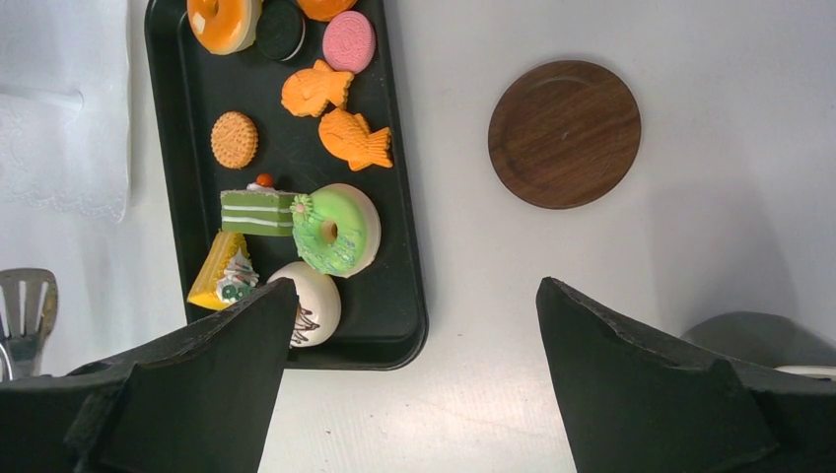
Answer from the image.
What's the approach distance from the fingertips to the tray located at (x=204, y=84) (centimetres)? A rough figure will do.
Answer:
Estimated 27 centimetres.
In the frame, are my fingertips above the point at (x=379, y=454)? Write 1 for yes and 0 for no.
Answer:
1.
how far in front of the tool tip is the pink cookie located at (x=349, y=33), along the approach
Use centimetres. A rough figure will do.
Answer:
Approx. 23 centimetres.
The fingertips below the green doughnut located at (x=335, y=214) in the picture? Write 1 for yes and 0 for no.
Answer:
1.
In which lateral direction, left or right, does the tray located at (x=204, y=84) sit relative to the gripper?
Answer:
For the tray located at (x=204, y=84), it's left.
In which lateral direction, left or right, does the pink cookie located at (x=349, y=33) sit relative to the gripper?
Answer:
For the pink cookie located at (x=349, y=33), it's left.
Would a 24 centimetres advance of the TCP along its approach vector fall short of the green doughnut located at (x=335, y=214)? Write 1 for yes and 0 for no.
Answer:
0
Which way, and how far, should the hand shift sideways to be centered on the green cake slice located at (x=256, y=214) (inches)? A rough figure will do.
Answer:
5 inches to the left, approximately.
